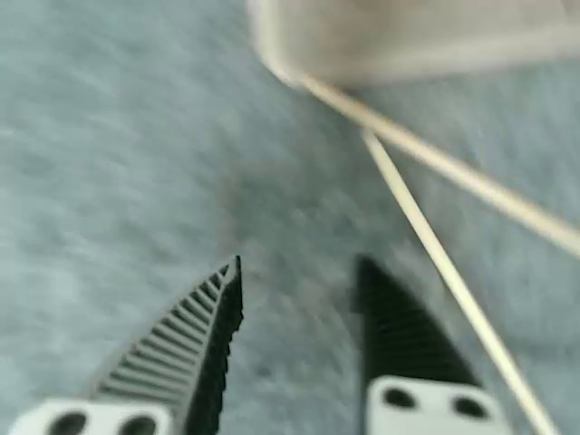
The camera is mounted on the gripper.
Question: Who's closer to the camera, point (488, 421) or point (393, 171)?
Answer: point (488, 421)

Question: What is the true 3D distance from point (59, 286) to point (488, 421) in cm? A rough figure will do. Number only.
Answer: 15

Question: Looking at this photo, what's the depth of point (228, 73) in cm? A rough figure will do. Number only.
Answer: 16

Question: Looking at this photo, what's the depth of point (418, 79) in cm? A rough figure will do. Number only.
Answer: 16

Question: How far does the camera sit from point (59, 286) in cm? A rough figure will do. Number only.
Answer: 16

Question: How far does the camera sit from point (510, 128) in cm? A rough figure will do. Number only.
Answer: 16

